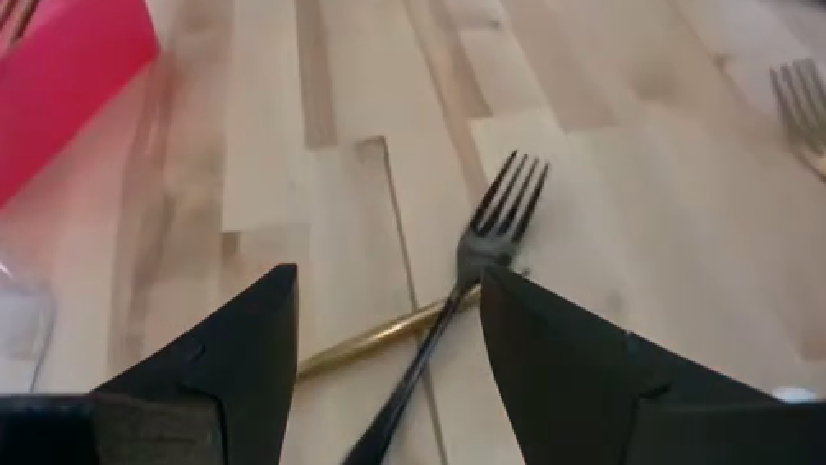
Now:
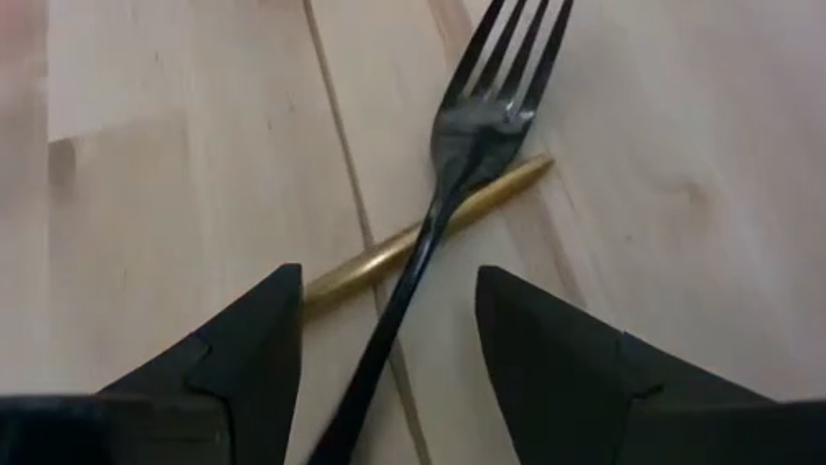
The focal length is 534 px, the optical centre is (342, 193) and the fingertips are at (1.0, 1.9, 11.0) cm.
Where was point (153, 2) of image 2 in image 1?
[292, 154]
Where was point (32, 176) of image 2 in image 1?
[209, 251]
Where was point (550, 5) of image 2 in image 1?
[531, 182]
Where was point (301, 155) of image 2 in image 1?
[377, 256]
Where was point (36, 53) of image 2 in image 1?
[217, 175]
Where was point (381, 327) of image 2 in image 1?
[416, 358]
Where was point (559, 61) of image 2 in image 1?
[535, 214]
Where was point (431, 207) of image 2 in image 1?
[453, 290]
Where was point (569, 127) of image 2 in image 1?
[542, 254]
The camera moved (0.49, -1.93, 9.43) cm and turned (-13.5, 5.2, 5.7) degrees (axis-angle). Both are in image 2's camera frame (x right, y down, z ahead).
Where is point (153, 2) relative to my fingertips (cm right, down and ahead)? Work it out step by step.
In image 1: (292, 154)
Lens distortion: small
Corrected for the turn = (292, 154) rotated by (13.5, -5.2, -5.7) degrees = (229, 30)
Shift in x = 229 - 153 = 76 px
Pixels from centre = 229 - 342 = -113 px
Depth = (focal length · move right - pixels from centre · move ahead) / shift = (534 · 0.49 - (-113) · 9.43) / 76 = (261.66 - (-1065.59)) / 76 = 1327.25 / 76 = 17.5 cm
Right of the camera = (x - centre x) · depth / focal length = (153 - 342) · 17.5 / 534 = -6.2 cm
Down from the camera = (y - centre y) · depth / focal length = (2 - 193) · 17.5 / 534 = -6.3 cm
From the fingertips = (right, down, depth) - fingertips = (-6.2, -6.3, 17.5) - (1.0, 1.9, 11.0) = (-7.2, -8.2, 6.5) cm
Would the fingertips close on that exact spot? no
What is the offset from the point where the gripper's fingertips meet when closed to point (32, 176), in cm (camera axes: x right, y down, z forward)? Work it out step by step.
In image 1: (209, 251)
Lens distortion: small
Corrected for the turn = (209, 251) rotated by (13.5, -5.2, -5.7) degrees = (156, 140)
Shift in x = 156 - 32 = 124 px
Pixels from centre = 156 - 342 = -186 px
Depth = (focal length · move right - pixels from centre · move ahead) / shift = (534 · 0.49 - (-186) · 9.43) / 124 = (261.66 - (-1753.98)) / 124 = 2015.64 / 124 = 16.3 cm
Right of the camera = (x - centre x) · depth / focal length = (32 - 342) · 16.3 / 534 = -9.5 cm
Down from the camera = (y - centre y) · depth / focal length = (176 - 193) · 16.3 / 534 = -0.5 cm
From the fingertips = (right, down, depth) - fingertips = (-9.5, -0.5, 16.3) - (1.0, 1.9, 11.0) = (-10.5, -2.4, 5.3) cm
Would the fingertips close on that exact spot? no
